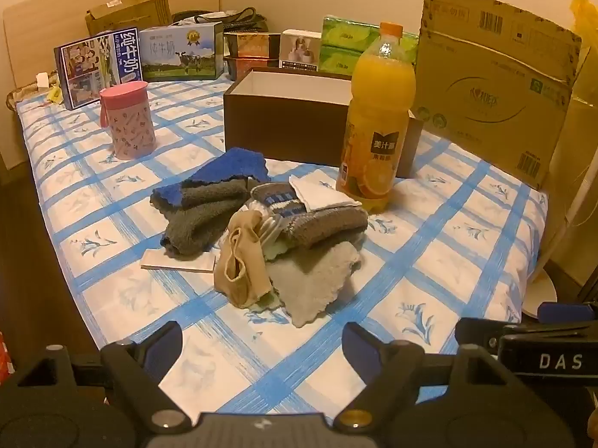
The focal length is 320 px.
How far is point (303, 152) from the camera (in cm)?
53.9
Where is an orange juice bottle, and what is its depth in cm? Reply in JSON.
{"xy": [378, 123], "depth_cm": 36.9}
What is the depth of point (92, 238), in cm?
40.0
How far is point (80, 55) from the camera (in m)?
0.732
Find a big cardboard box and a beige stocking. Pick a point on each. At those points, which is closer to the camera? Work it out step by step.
Big cardboard box: at (494, 84), depth ≈ 50.9 cm
Beige stocking: at (241, 260), depth ≈ 32.6 cm
Depths: 32.6 < 50.9
Closer: beige stocking
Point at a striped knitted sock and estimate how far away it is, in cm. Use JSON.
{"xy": [314, 217], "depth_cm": 33.8}
